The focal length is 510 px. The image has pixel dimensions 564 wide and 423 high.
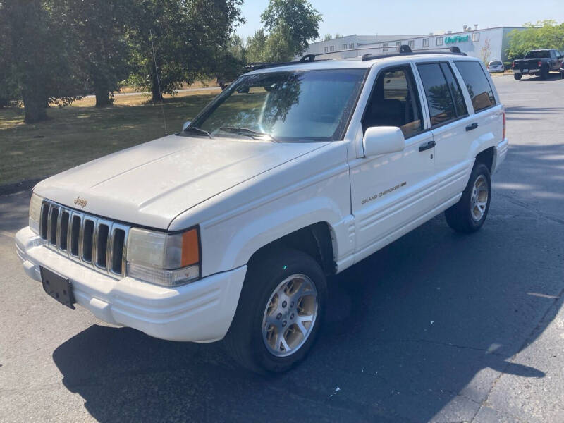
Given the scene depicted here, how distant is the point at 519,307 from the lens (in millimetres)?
4008

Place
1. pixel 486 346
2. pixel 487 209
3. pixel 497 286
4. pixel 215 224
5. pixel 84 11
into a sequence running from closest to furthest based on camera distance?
pixel 215 224
pixel 486 346
pixel 497 286
pixel 487 209
pixel 84 11

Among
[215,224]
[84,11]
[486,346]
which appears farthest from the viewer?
[84,11]

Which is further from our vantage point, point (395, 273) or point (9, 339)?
point (395, 273)

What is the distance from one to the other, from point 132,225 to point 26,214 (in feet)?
16.1

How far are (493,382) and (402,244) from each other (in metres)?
2.49

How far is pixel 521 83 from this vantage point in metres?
32.5

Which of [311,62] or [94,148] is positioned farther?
[94,148]

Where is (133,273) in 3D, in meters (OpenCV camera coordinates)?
(-0.82, 0.34, 2.80)

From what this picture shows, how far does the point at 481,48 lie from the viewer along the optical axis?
2692 inches

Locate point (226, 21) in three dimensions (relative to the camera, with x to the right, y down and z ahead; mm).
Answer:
(-2777, -9534, 25469)

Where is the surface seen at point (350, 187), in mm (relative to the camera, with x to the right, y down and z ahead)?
(481, -172, 3592)

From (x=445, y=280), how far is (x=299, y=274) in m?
1.88

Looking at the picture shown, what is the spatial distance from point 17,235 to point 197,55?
74.5 feet

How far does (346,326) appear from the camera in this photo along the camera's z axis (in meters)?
3.84

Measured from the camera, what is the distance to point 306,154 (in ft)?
11.0

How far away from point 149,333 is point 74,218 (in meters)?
0.98

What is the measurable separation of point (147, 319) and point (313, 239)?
134cm

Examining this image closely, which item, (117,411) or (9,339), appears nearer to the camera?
(117,411)

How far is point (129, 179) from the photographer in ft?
10.7

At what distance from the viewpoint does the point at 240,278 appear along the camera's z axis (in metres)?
2.85

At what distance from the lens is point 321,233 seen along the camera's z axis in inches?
139

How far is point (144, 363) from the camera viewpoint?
344 cm
